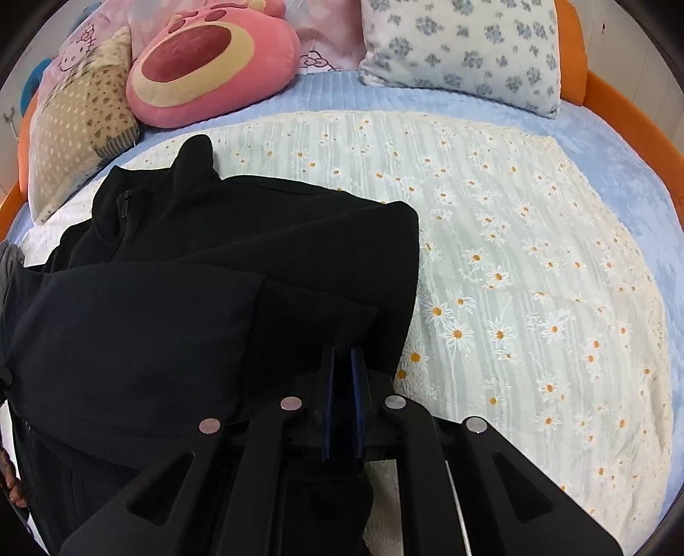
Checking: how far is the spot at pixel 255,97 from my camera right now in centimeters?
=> 31.9 centimetres.
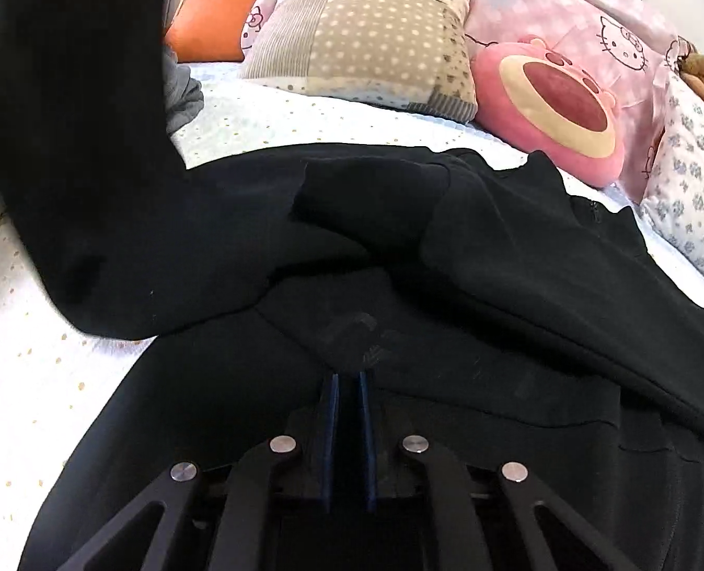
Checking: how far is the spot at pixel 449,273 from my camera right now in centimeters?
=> 12.9 centimetres.
